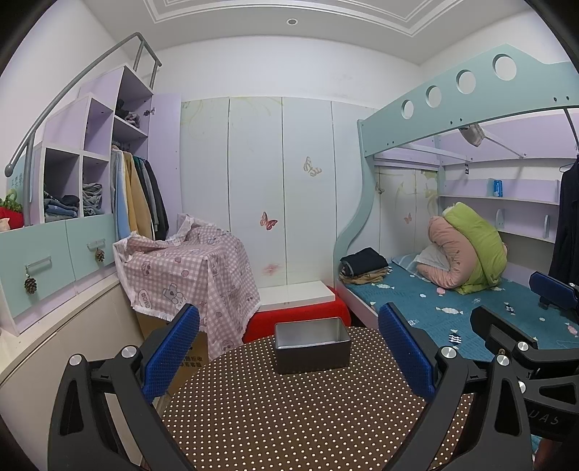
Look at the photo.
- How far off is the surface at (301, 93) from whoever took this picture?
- approx. 1484 mm
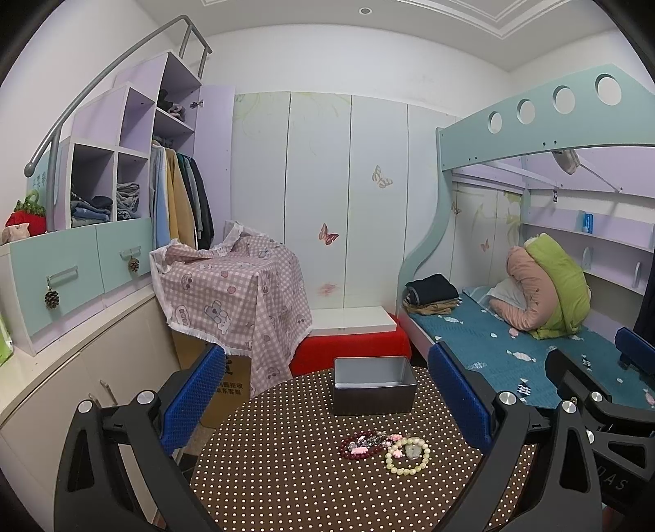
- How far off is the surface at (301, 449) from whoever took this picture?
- approx. 315 mm
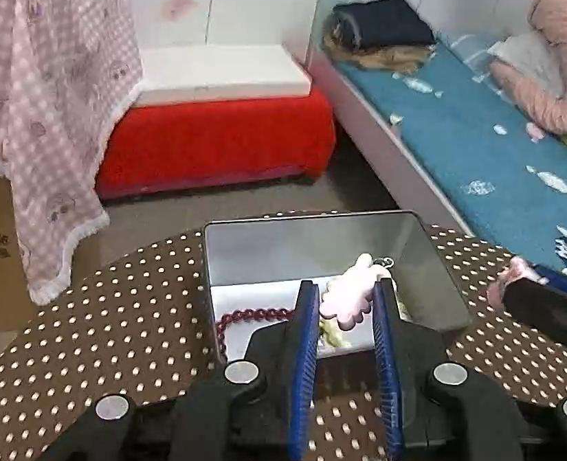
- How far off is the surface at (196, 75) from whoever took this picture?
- approx. 1151 mm
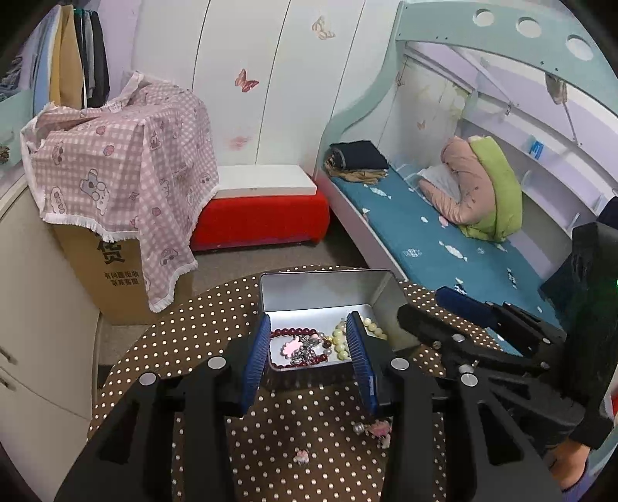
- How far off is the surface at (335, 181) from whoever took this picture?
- approx. 1253 mm
